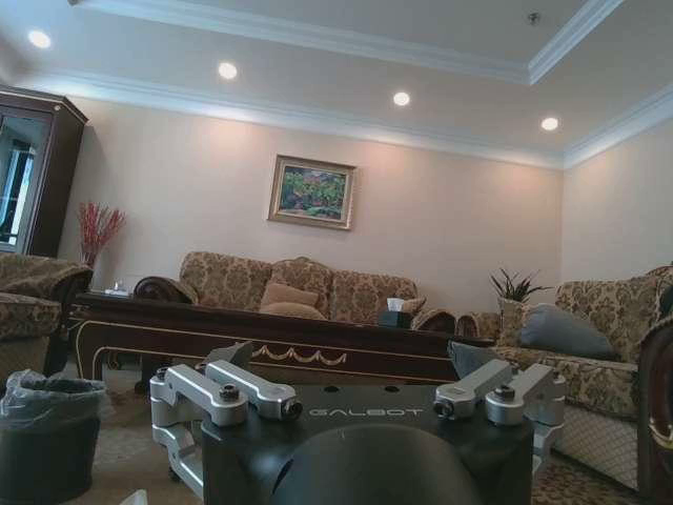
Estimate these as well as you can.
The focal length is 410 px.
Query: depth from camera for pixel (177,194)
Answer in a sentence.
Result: Pixel (177,194) sits about 3.88 meters away.
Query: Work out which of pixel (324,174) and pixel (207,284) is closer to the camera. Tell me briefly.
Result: pixel (207,284)
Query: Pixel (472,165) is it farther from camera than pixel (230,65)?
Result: Yes
